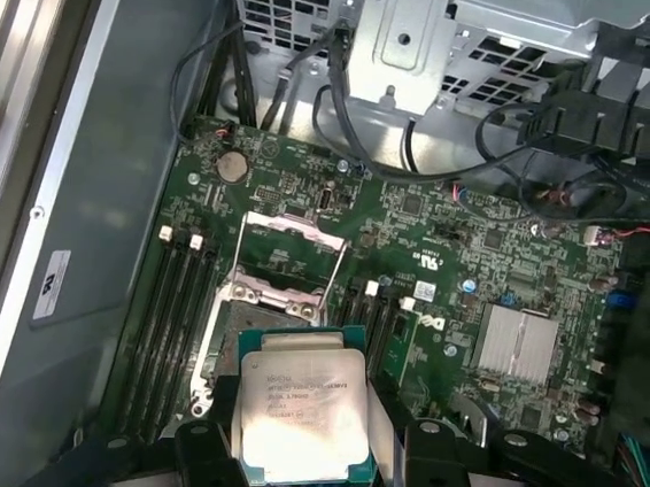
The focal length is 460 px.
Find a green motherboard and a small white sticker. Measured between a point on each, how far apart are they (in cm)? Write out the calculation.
Green motherboard: at (464, 272), depth: about 30.0 cm
Small white sticker: at (59, 259), depth: about 19.7 cm
Difference in the image plane: about 21.8 cm
Depth difference = 30.0 - 19.7 = 10.3 cm
Straight-line distance = sqrt(difference in the image plane^2 + depth difference^2) = sqrt(21.8^2 + 10.3^2) = 24.1 cm
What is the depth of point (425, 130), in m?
0.322
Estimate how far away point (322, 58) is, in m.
0.318
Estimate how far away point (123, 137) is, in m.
0.225
